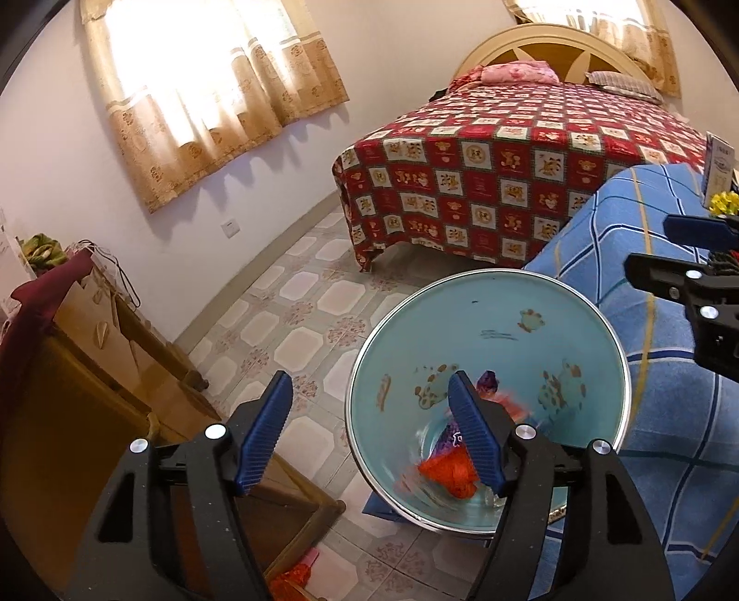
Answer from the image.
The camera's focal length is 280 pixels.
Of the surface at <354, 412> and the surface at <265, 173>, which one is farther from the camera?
The surface at <265, 173>
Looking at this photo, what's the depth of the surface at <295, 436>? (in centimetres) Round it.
83 centimeters
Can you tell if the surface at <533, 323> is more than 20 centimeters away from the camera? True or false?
True
